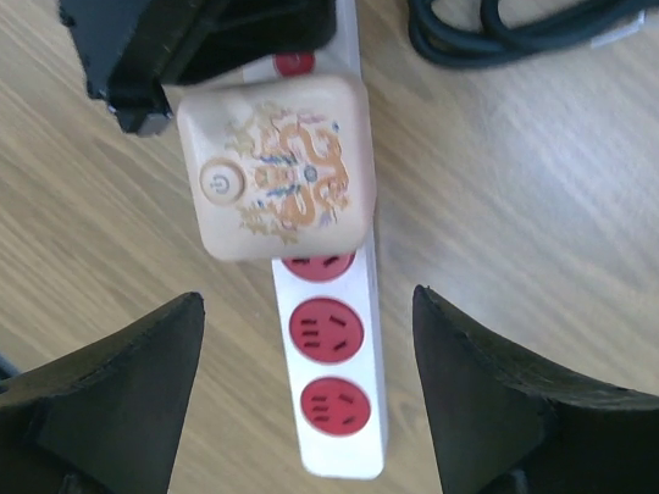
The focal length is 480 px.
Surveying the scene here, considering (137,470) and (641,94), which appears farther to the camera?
(641,94)

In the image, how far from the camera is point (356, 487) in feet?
1.00

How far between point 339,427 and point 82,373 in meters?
0.18

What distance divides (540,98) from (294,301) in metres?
0.14

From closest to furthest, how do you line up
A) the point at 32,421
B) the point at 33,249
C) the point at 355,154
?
the point at 32,421, the point at 355,154, the point at 33,249

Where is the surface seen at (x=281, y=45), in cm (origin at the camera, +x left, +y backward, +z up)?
(1.6, -15.8, 6.7)

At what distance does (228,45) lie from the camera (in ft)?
0.47

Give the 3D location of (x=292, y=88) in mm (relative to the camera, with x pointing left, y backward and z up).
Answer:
(10, -134, 44)

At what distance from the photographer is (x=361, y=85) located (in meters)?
0.14

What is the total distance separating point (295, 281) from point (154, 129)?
0.407ft

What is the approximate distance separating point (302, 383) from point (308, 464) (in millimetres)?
52

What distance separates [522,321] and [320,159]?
0.15 m

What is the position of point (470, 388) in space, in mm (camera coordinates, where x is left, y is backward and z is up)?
(-27, -91, -27)

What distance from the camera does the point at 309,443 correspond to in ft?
0.84

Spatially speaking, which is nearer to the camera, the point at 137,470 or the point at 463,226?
the point at 137,470

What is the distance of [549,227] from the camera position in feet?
0.73

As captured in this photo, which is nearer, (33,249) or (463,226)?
(463,226)

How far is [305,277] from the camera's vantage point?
0.22m

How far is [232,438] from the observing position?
311mm

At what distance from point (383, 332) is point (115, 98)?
19.1 centimetres

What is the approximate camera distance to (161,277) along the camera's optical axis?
276 mm

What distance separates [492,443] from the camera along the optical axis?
0.08 m

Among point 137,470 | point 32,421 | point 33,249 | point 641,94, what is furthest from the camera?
point 33,249
